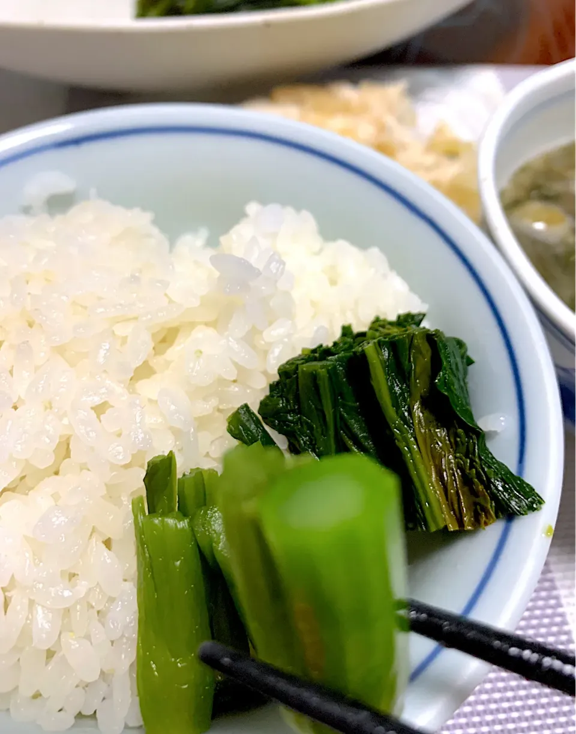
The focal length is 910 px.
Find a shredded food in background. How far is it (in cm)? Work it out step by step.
Pixel: (385, 132)
Edges: (277, 88), (476, 176)
Span in the image = √((476 − 277)² + (176 − 88)²) = 218 px
True span ≈ 6.3 cm
Depth = focal length × true span ÷ span in the image = 910 × 6.3 ÷ 218 = 26.3 cm
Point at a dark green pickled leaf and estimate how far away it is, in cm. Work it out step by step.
Pixel: (248, 427)
Edges: (231, 414), (274, 445)
Span in the image = √((274 − 231)² + (445 − 414)²) = 53 px
True span ≈ 1.1 cm
Depth = focal length × true span ÷ span in the image = 910 × 1.1 ÷ 53 = 18.9 cm
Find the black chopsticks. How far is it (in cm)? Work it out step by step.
Pixel: (495, 647)
Edges: (407, 611), (575, 679)
Span in the image = √((575 − 407)² + (679 − 611)²) = 181 px
True span ≈ 2.9 cm
Depth = focal length × true span ÷ span in the image = 910 × 2.9 ÷ 181 = 14.6 cm
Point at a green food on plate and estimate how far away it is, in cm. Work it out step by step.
Pixel: (395, 421)
Edges: (290, 359), (540, 505)
Span in the image = √((540 − 290)² + (505 − 359)²) = 290 px
True span ≈ 5.7 cm
Depth = focal length × true span ÷ span in the image = 910 × 5.7 ÷ 290 = 17.9 cm
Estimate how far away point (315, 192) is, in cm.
22.4
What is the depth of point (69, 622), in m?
0.17
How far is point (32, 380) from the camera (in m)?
0.19
